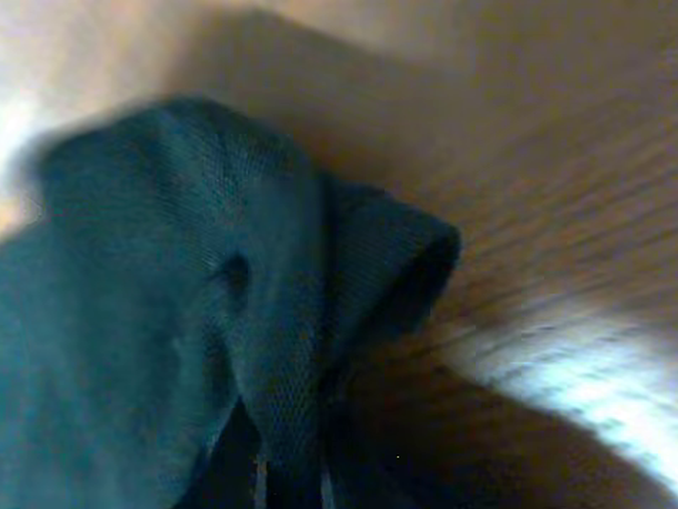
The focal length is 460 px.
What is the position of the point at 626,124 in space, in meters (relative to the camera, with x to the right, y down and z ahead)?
(0.049, -0.022, 0.085)

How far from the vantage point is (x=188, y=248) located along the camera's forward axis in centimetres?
11.8

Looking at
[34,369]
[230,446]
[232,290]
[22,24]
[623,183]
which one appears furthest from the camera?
[34,369]

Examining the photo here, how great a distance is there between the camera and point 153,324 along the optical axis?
0.130 m

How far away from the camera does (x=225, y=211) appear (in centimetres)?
10.8

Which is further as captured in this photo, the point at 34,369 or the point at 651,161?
the point at 34,369

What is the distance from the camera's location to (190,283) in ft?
0.395

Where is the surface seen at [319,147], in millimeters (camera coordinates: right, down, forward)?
(-5, -25, 107)

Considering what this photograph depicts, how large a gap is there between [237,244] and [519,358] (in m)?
0.067

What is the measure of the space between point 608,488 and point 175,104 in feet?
0.422

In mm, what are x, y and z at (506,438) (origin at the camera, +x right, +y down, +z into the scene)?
(36, 40, 105)

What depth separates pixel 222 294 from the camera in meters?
0.115

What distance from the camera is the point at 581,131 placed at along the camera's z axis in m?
0.087

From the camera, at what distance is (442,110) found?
0.095m

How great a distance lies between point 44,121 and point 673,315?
17.2 centimetres

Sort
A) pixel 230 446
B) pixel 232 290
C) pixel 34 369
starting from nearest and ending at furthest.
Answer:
pixel 230 446 < pixel 232 290 < pixel 34 369

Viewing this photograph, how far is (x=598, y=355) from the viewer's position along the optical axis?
0.095 metres

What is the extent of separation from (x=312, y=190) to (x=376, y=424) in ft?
0.199

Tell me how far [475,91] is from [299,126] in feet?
0.126

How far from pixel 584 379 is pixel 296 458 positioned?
60 mm

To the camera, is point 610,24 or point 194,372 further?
point 194,372

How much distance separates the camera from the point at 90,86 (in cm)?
13.0

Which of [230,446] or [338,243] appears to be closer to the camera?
[230,446]
